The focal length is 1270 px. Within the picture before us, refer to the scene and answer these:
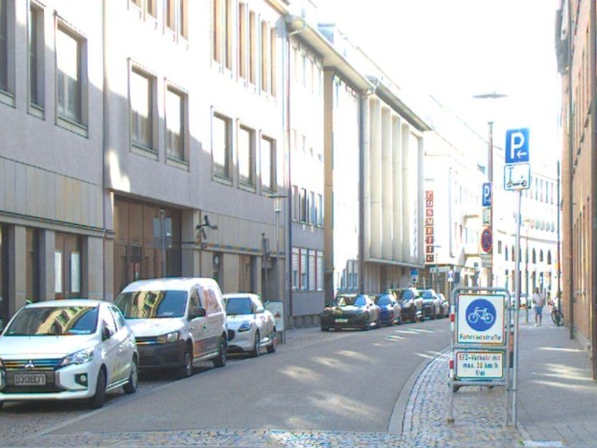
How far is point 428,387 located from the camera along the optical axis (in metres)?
20.2

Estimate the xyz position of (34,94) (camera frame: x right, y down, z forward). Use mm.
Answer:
(-5434, -2535, 26672)

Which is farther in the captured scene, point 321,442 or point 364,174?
point 364,174

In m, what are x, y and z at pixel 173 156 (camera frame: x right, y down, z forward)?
(-3.54, -1.84, 36.59)

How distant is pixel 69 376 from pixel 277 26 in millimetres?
33293

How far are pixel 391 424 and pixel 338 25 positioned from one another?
156 feet

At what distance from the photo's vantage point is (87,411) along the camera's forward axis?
17.5m

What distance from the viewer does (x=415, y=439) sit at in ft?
44.3

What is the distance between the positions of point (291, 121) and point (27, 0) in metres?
26.3

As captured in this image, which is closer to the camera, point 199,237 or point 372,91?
point 199,237

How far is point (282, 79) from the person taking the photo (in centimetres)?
5042

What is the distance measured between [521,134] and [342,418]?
13.1 ft

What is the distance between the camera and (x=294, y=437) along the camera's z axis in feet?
44.8

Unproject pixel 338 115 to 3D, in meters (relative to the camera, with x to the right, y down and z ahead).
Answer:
(1.96, -4.97, 61.38)

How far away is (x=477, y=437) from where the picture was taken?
46.2 ft

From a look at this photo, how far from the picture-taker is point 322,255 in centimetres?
5717

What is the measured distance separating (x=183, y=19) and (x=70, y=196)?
443 inches

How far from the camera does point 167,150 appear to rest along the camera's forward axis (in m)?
35.7

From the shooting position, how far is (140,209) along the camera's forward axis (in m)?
35.4

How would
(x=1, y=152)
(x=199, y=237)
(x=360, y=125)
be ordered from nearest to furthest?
(x=1, y=152), (x=199, y=237), (x=360, y=125)

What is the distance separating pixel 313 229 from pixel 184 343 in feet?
106

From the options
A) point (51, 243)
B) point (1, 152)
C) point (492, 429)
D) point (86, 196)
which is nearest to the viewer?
point (492, 429)

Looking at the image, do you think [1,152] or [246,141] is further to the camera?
[246,141]
